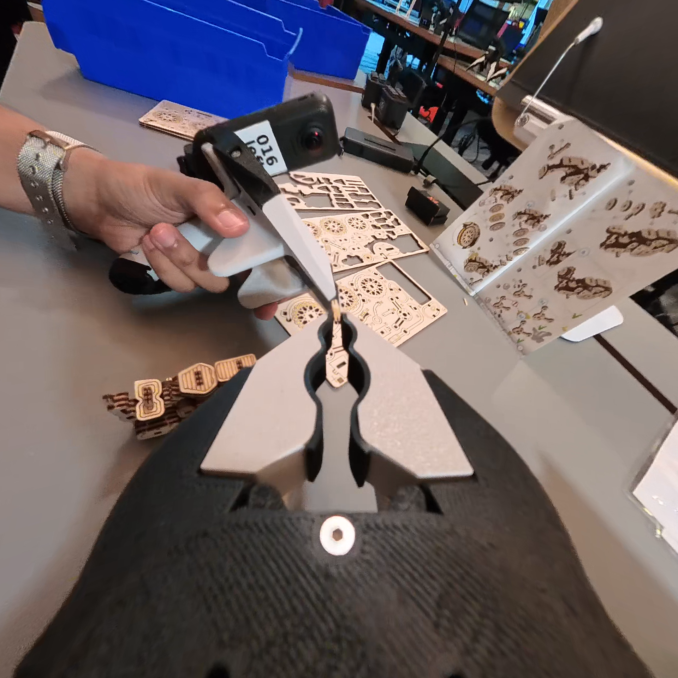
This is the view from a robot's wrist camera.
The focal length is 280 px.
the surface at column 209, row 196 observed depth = 165 mm
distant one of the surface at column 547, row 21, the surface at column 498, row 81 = The surface at column 498, row 81
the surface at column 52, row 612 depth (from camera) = 120 mm
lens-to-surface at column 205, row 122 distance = 405 mm
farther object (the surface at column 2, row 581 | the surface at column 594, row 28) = The surface at column 594, row 28
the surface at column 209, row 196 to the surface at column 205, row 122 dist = 350 mm
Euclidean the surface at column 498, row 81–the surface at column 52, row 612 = 2378 mm
